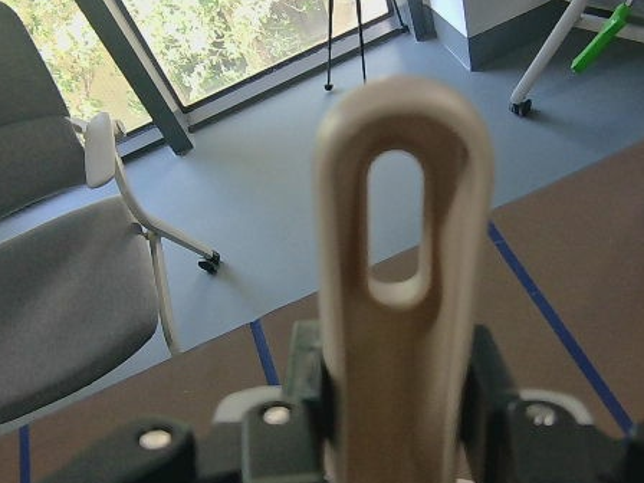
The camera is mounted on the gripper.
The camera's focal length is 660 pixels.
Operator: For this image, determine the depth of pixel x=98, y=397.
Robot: Pixel x=98, y=397 sits about 65.1 centimetres away.
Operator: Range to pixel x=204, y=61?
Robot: Depth: 215.0 centimetres.
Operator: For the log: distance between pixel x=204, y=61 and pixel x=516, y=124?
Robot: About 103.2 centimetres, straight-line.
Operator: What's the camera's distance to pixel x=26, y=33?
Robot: It's about 102.0 centimetres away.
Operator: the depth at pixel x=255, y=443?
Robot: I'd say 10.2 centimetres.
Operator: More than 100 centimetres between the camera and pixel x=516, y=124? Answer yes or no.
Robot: yes
